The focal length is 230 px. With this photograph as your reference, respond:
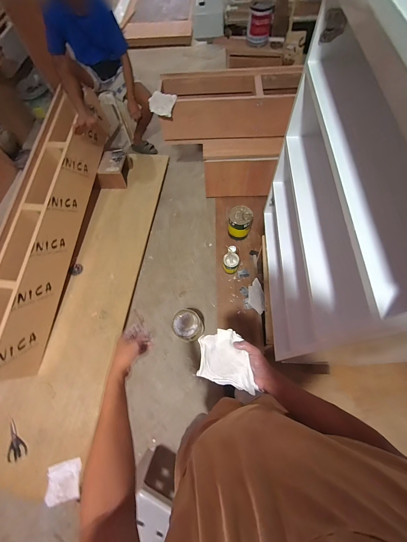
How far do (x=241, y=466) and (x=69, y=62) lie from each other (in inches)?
89.01

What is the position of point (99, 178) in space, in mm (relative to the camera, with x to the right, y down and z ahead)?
(-846, -754, 1858)

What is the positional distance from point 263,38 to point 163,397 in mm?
2561

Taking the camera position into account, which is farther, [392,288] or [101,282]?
[101,282]

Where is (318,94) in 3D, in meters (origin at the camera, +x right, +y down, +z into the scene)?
(0.259, -0.398, 0.516)

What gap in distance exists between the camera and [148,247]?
5.708ft

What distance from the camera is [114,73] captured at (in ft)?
5.849

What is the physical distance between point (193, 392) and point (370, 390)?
0.964m

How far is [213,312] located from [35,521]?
137.0cm

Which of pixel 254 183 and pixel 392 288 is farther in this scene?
pixel 254 183

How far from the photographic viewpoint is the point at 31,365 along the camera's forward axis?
1354mm

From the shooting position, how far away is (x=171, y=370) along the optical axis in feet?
4.626

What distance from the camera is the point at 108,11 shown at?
1.579 m

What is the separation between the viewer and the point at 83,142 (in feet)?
5.290

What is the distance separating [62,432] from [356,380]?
163.7 centimetres

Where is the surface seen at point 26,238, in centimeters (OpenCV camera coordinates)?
(-99.1, -18.5, 128.5)

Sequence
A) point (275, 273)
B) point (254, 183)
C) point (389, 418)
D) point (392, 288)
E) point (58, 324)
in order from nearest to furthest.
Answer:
point (392, 288) → point (275, 273) → point (389, 418) → point (58, 324) → point (254, 183)

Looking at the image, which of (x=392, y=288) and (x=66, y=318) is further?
(x=66, y=318)

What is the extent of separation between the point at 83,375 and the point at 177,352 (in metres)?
0.573

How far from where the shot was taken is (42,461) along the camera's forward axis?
119.8 cm

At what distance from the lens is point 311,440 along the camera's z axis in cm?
30.4

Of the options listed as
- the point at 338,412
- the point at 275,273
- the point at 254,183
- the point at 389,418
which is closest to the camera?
the point at 338,412

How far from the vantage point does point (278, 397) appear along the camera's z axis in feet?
1.615
